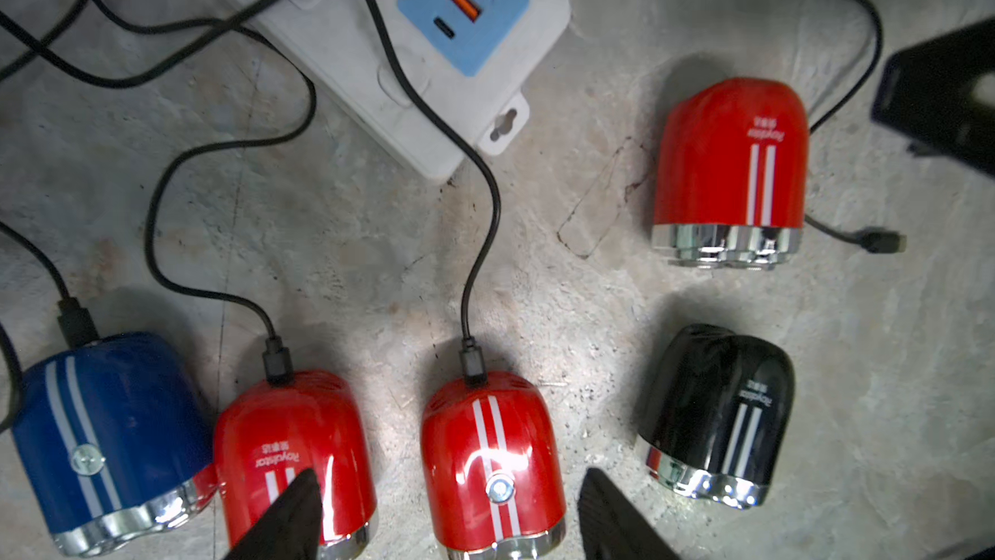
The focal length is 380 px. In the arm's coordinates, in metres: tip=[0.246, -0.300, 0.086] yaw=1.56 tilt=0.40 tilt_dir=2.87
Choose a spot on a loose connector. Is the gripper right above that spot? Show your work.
Loose connector: pixel (883, 242)
Where the gripper would land: (431, 370)
Offset right in the picture ≈ 0.220 m
Offset up in the picture ≈ 0.053 m
Picture right, in the arm's axes = (cos(yaw), sin(yaw)) = (cos(1.56), sin(1.56)) = (0.011, 1.000)
Picture up, in the arm's axes = (-sin(yaw), cos(yaw)) = (-1.000, 0.011)
Move = offset right · picture right + offset up · picture up = 0.220 · (0.011, 1.000) + 0.053 · (-1.000, 0.011) = (-0.051, 0.221) m
Target = tip + move = (0.246, -0.300) + (-0.051, 0.221) = (0.195, -0.079) m
Length of the move = √((-0.051)² + 0.221²) = 0.227 m
Lined up (within 0.02 m)? 0.227 ≥ 0.02, so no
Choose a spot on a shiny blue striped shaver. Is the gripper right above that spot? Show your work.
Shiny blue striped shaver: pixel (113, 437)
Where the gripper would land: (431, 370)
Offset right in the picture ≈ -0.110 m
Offset up in the picture ≈ -0.007 m
Picture right, in the arm's axes = (cos(yaw), sin(yaw)) = (cos(1.56), sin(1.56)) = (0.011, 1.000)
Picture up, in the arm's axes = (-sin(yaw), cos(yaw)) = (-1.000, 0.011)
Move = offset right · picture right + offset up · picture up = -0.110 · (0.011, 1.000) + (-0.007) · (-1.000, 0.011) = (0.006, -0.110) m
Target = tip + move = (0.246, -0.300) + (0.006, -0.110) = (0.252, -0.410) m
Length of the move = √(0.006² + (-0.110)²) = 0.110 m
Lined up (within 0.02 m)? 0.110 ≥ 0.02, so no
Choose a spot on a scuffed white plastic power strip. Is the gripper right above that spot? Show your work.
Scuffed white plastic power strip: pixel (360, 60)
Where the gripper would land: (431, 370)
Offset right in the picture ≈ -0.024 m
Offset up in the picture ≈ 0.113 m
Picture right, in the arm's axes = (cos(yaw), sin(yaw)) = (cos(1.56), sin(1.56)) = (0.011, 1.000)
Picture up, in the arm's axes = (-sin(yaw), cos(yaw)) = (-1.000, 0.011)
Move = offset right · picture right + offset up · picture up = -0.024 · (0.011, 1.000) + 0.113 · (-1.000, 0.011) = (-0.113, -0.023) m
Target = tip + move = (0.246, -0.300) + (-0.113, -0.023) = (0.133, -0.323) m
Length of the move = √((-0.113)² + (-0.023)²) = 0.115 m
Lined up (within 0.02 m)? 0.115 ≥ 0.02, so no
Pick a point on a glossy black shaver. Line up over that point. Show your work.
Glossy black shaver: pixel (719, 407)
Where the gripper would land: (431, 370)
Offset right in the picture ≈ 0.116 m
Offset up in the picture ≈ -0.009 m
Picture right, in the arm's axes = (cos(yaw), sin(yaw)) = (cos(1.56), sin(1.56)) = (0.011, 1.000)
Picture up, in the arm's axes = (-sin(yaw), cos(yaw)) = (-1.000, 0.011)
Move = offset right · picture right + offset up · picture up = 0.116 · (0.011, 1.000) + (-0.009) · (-1.000, 0.011) = (0.010, 0.116) m
Target = tip + move = (0.246, -0.300) + (0.010, 0.116) = (0.256, -0.184) m
Length of the move = √(0.010² + 0.116²) = 0.116 m
Lined up before moving (within 0.02 m)? 0.116 ≥ 0.02, so no
